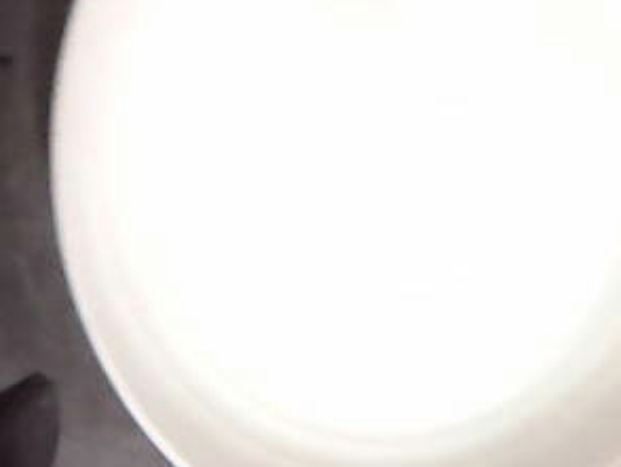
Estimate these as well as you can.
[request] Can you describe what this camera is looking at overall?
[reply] A very bright, white, rounded object that looks like a plate or shallow bowl fills most of the view, and its middle is washed out by glare. Behind it on the left is a blurry dark grey surface. A dark, pointed shape pokes in at the lower left corner.
[request] Distance between the white plate at pixel [412, 125] and the point at [307, 220] please
Round it.
[reply] A string stretched from the white plate at pixel [412, 125] to the point at [307, 220] would measure 4 cm.
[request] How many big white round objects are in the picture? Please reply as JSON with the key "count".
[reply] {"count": 1}
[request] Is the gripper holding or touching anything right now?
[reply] I can't see the gripper clearly holding or touching anything in this view.
[request] Quick one: depth of the point at [102, 146]? Round it.
[reply] The scene depth at the point at [102, 146] is 21 cm.
[request] How far is the white plate at pixel [412, 125] from me, looking through this camera? Round it.
[reply] The z-distance from the camera to the white plate at pixel [412, 125] is 25 cm.
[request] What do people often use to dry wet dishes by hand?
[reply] A tea towel
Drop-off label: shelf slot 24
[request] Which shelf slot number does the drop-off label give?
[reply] The label gives shelf slot 24.
